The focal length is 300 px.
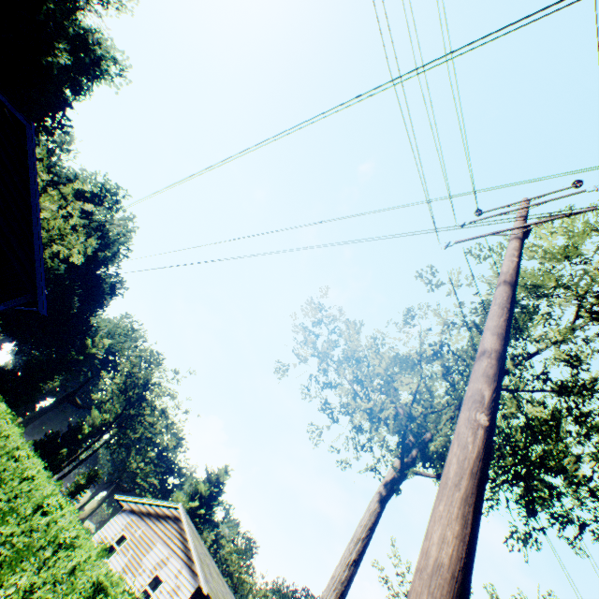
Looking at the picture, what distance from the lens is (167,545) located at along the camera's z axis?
19656 millimetres

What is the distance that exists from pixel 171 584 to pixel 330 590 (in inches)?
597

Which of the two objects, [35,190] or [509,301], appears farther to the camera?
[35,190]

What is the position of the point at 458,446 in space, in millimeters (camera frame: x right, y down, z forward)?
(936, 869, 1767)

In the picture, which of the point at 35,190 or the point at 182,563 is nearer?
the point at 35,190

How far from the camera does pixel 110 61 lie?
53.9 meters

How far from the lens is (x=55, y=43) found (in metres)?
35.9

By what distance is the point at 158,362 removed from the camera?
4975cm

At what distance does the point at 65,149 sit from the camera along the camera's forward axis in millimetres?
64062

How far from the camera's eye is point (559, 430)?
9.55m

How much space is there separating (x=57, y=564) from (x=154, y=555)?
15448mm

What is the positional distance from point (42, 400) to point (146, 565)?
84.1 meters

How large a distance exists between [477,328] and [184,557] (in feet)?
71.6

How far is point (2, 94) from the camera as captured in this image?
901 centimetres

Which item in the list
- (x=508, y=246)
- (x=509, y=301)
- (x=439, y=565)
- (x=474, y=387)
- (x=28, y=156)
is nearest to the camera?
(x=439, y=565)

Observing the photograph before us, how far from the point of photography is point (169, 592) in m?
17.0

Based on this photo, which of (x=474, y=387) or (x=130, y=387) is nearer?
(x=474, y=387)

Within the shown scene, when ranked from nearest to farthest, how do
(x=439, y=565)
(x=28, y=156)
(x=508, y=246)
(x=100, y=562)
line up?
(x=439, y=565) → (x=508, y=246) → (x=100, y=562) → (x=28, y=156)

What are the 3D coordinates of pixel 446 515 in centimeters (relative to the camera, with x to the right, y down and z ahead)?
(71, 104, 144)

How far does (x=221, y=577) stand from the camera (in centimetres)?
2342

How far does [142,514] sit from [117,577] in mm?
17978

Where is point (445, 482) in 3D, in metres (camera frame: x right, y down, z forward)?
(0.78, 0.98, 1.60)

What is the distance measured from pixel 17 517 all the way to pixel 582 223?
19.2m
